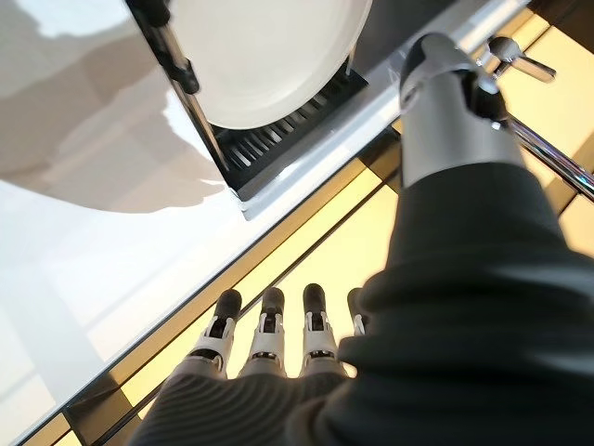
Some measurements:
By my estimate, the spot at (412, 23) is 34.1 cm from the camera.
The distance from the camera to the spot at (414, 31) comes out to 34.4 cm.
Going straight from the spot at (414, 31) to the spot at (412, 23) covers 0.8 cm.
